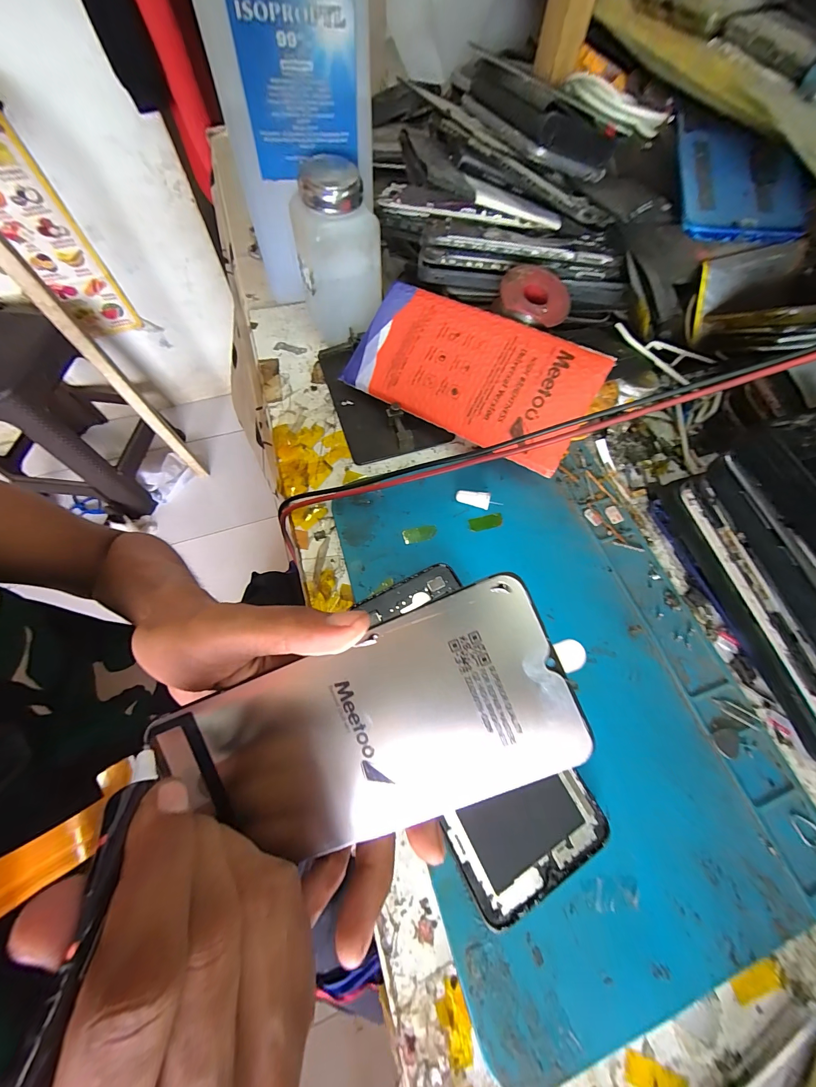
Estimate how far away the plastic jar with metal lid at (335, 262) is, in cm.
26.6
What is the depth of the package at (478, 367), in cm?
24.9
